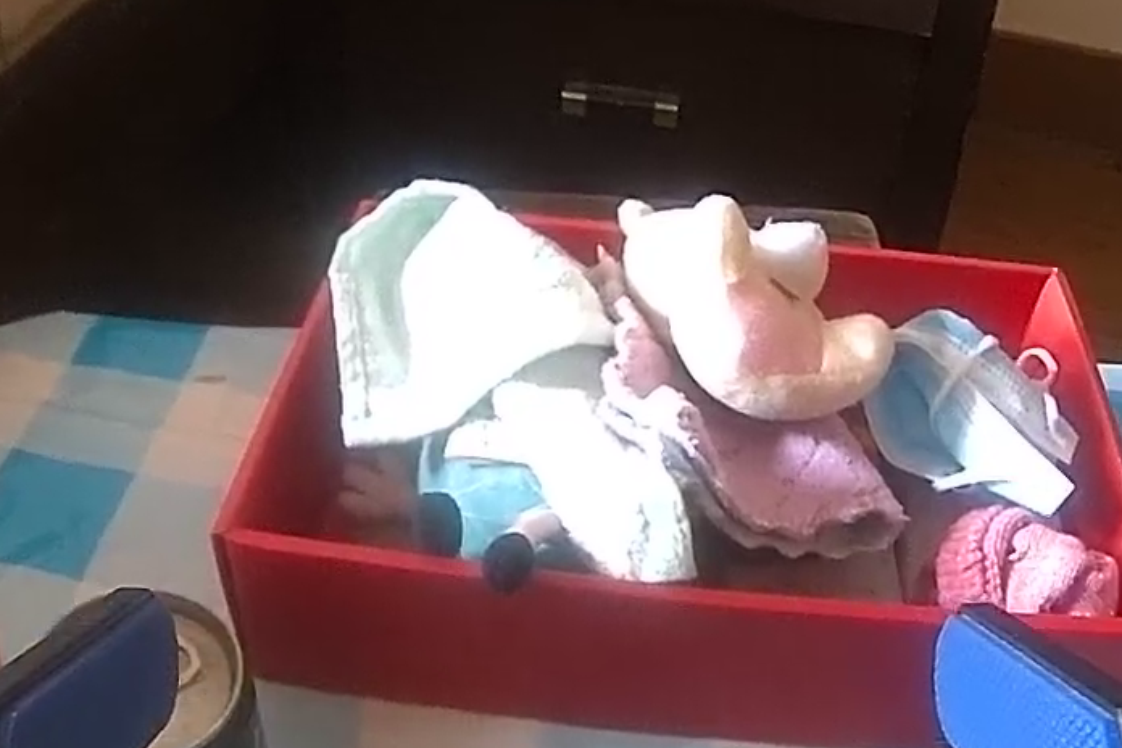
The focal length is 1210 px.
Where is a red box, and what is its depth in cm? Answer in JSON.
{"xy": [682, 660], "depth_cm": 33.6}
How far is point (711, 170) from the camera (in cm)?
92.5
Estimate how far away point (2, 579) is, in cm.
38.7
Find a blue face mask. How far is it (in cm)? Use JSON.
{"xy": [972, 402], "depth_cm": 36.7}
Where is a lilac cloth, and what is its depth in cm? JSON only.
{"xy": [803, 474], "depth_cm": 36.2}
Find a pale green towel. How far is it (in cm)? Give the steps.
Pixel: (440, 305)
Endpoints: (337, 356), (550, 241)
Apparent size = √((550 − 337)² + (356 − 241)²) = 242 px
True size ≈ 7.7 cm
Depth = focal length × true size / apparent size = 1210 × 7.7 / 242 = 38.5 cm
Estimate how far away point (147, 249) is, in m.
0.725
